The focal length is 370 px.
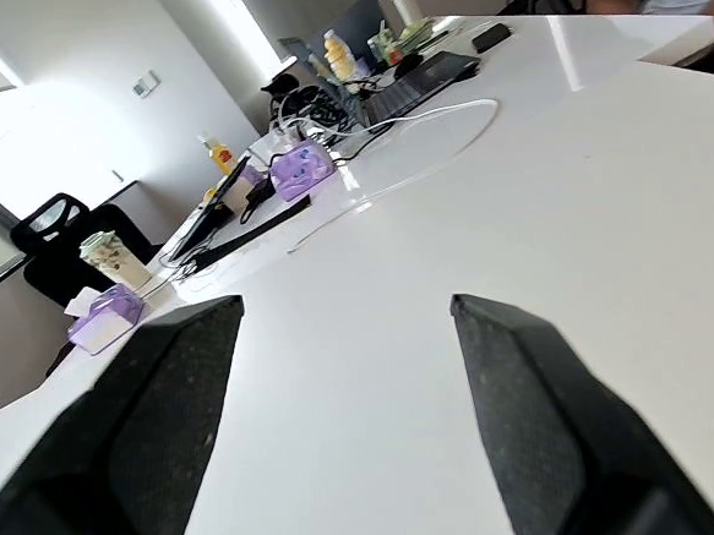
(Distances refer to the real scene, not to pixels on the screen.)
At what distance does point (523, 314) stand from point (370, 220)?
1.271 ft

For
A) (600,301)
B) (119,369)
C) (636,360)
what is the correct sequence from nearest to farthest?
(119,369)
(636,360)
(600,301)

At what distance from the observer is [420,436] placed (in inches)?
7.93

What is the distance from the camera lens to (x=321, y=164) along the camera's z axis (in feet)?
2.324

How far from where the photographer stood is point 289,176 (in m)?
0.732

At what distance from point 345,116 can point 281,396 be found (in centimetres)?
74.2

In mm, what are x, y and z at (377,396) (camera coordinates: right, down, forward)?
(14, 84, 240)

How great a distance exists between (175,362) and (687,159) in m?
0.320

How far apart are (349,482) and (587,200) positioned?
24.9cm

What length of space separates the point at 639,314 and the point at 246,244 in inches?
23.76

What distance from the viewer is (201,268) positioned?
719 millimetres

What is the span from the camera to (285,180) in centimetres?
73.6

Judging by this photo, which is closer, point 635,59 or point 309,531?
point 309,531

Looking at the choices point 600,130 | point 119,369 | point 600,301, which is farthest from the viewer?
point 600,130

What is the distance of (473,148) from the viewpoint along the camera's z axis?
446 mm

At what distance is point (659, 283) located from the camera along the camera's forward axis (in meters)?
0.194

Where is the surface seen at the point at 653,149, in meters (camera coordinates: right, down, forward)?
(0.214, -0.085, 0.273)

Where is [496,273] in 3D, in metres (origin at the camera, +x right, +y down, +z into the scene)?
(0.100, 0.005, 0.267)

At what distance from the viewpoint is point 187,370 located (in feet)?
0.239

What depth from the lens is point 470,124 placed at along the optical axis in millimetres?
514

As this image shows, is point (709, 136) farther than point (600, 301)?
Yes

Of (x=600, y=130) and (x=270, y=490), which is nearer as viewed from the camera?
(x=270, y=490)

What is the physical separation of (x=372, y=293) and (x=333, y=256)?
11.7 cm
